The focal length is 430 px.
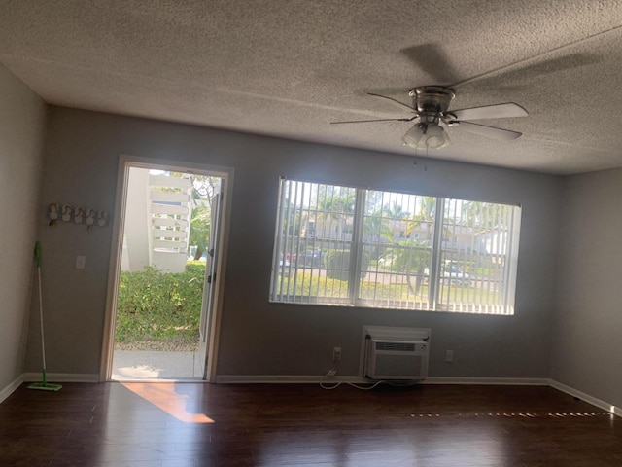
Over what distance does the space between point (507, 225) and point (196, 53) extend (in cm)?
380

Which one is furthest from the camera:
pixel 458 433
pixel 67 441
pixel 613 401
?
pixel 613 401

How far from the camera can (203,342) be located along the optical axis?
4.38 meters

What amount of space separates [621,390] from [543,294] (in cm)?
116

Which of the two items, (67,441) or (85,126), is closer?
(67,441)

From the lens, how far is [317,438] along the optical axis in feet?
9.91

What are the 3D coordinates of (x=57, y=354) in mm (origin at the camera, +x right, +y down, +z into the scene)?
(-2144, 1025, 3652)

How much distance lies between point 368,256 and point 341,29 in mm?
2683

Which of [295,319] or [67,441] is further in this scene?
[295,319]

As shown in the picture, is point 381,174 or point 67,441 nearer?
point 67,441

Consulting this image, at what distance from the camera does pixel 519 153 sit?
157 inches

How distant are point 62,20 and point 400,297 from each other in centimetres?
359

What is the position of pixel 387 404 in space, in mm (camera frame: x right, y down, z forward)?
(673, 1504, 3803)

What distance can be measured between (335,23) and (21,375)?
3.64 metres

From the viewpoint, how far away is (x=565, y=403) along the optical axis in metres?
4.18

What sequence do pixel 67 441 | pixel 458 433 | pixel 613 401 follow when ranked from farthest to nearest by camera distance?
pixel 613 401
pixel 458 433
pixel 67 441

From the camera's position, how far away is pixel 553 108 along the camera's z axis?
2766 millimetres

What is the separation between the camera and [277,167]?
4.09 metres

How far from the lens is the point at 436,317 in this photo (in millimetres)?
4488

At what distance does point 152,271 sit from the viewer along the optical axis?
6137 mm

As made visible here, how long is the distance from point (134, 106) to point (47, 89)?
0.60 metres

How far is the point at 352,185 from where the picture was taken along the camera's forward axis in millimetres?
4262

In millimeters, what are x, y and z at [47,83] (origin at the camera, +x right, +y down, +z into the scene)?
(-1853, -1055, 3029)
